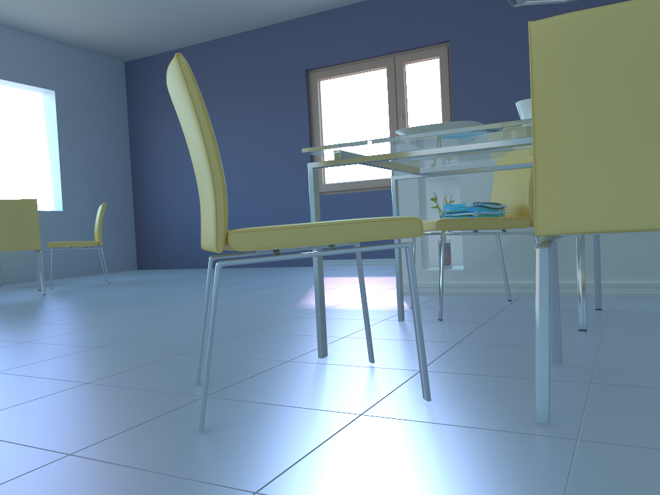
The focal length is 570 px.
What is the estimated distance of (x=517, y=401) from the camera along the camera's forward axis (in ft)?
3.75

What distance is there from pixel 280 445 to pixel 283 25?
5502 millimetres

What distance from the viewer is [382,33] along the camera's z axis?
532 centimetres

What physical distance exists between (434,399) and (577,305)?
1415 mm

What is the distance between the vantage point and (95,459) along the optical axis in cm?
96

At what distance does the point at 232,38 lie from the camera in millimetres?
6114

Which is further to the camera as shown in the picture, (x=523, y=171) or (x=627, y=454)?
(x=523, y=171)

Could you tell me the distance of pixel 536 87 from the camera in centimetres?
100

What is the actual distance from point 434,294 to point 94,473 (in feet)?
7.27

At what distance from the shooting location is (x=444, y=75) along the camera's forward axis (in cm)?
511

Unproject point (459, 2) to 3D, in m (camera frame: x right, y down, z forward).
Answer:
(1.12, -2.13, 4.97)

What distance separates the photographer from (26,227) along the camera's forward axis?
412 centimetres

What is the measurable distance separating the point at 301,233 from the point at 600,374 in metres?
0.77

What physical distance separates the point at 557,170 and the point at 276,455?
68 centimetres

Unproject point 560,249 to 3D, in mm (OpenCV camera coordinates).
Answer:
(1064, 10, 2640)

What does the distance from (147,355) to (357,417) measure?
3.05ft

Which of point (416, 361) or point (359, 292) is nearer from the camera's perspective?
point (416, 361)

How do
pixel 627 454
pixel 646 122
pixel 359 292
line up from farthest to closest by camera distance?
pixel 359 292 → pixel 646 122 → pixel 627 454

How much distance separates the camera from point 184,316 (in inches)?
104

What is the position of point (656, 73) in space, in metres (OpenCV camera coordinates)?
(0.52, -0.28, 0.90)

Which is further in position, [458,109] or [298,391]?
[458,109]

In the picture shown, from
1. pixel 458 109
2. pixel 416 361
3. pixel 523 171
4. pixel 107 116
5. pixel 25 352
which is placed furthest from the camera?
pixel 107 116

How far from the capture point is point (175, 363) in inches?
64.9
